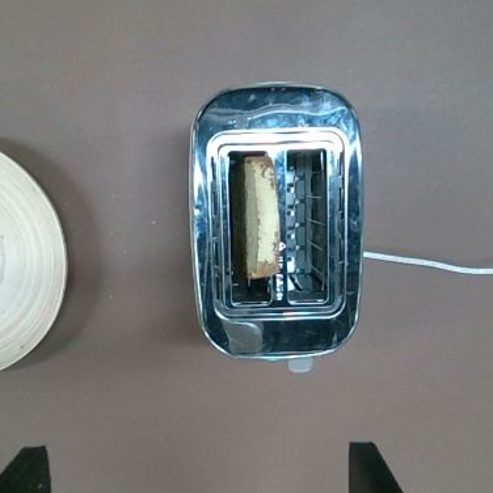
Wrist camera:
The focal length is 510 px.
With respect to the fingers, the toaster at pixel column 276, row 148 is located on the right.
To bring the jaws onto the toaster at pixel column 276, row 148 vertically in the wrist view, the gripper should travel 13.1 cm up.
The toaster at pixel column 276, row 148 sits 44.6 cm from the camera.
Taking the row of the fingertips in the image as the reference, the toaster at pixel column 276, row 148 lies above it.
